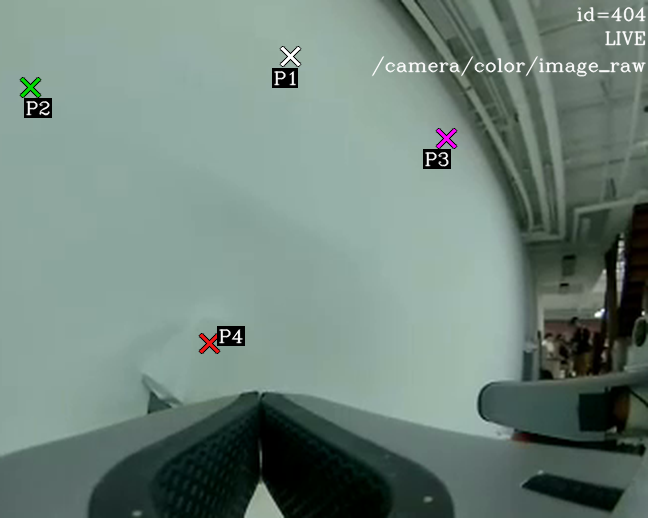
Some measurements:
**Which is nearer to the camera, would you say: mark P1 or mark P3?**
mark P1

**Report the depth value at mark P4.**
0.340m

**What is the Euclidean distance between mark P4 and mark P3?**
1.344m

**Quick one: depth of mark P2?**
0.190m

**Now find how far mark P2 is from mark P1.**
0.469m

